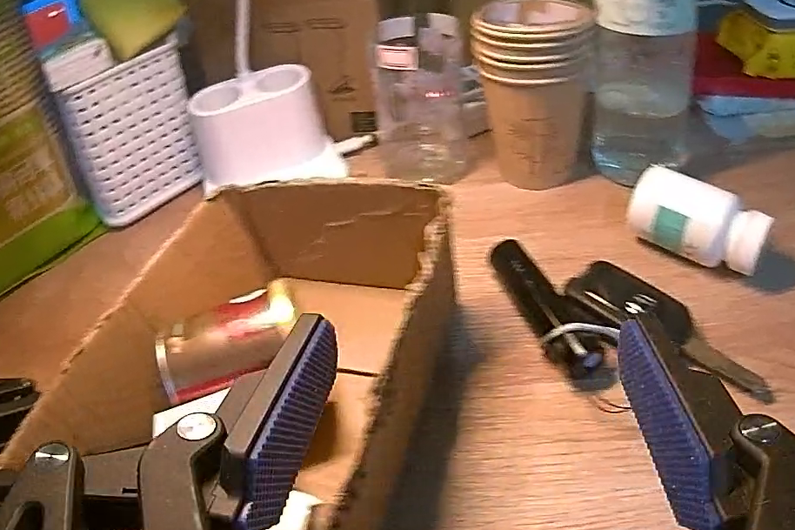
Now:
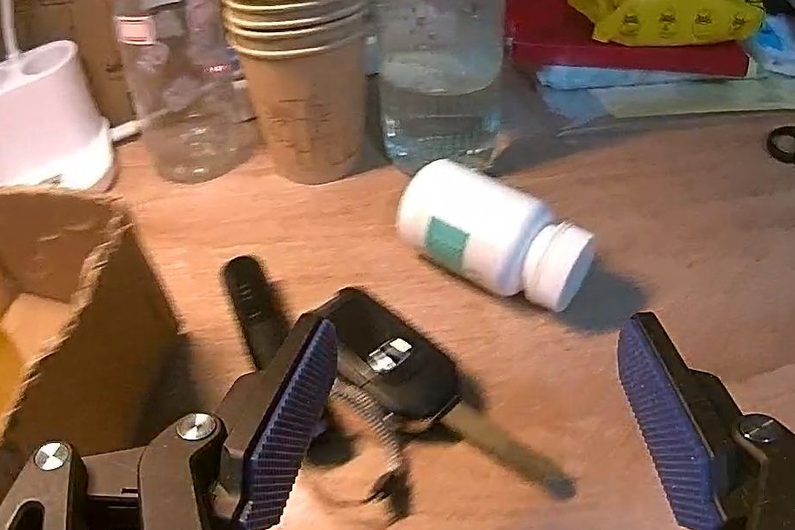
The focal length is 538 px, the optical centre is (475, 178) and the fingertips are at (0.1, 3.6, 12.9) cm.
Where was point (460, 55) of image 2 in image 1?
[665, 87]
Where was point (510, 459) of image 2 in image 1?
[731, 374]
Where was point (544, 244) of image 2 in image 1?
[742, 225]
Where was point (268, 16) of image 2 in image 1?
[517, 52]
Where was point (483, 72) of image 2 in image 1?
[679, 101]
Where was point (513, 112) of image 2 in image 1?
[685, 134]
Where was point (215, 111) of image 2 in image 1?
[442, 130]
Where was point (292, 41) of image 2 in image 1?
[537, 72]
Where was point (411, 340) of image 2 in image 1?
[652, 295]
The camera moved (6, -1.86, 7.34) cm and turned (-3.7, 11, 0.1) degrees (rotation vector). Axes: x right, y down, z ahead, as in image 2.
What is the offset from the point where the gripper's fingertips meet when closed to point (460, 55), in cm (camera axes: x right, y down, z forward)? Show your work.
Match in image 1: (665, 87)
Lens distortion: too large to triangulate
Depth ≈ 24.1 cm
Right of the camera = (x - centre x) * depth / focal length = (460 - 475) * 24.1 / 538 = -0.7 cm
Down from the camera = (y - centre y) * depth / focal length = (55 - 178) * 24.1 / 538 = -5.5 cm
From the fingertips = (right, down, depth) - fingertips = (-0.7, -5.5, 24.1) - (0.1, 3.6, 12.9) = (-0.8, -9.1, 11.2) cm
Between the fingers? no
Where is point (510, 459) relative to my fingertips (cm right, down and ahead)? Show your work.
Match in image 1: (731, 374)
Lens distortion: large, but it has little effect on this depth
With the camera's turn undone = (731, 374) rotated by (3.7, -11, -0.1) degrees = (610, 324)
Parallax in y = 324 - 459 = -135 px
Pixels from centre = 324 - 178 = 146 px
Depth = (focal length * move down - pixels from centre * move ahead) / parallax = (538 * (-1.86) - 146 * 7.34) / (-135) = (-1000.68 - 1071.64) / (-135) = -2072.32 / (-135) = 15.4 cm
Right of the camera ≈ 1.1 cm
Down from the camera ≈ 9.0 cm
From the fingertips = (right, down, depth) - fingertips = (1.1, 9.0, 15.4) - (0.1, 3.6, 12.9) = (1.0, 5.4, 2.5) cm
Between the fingers? no
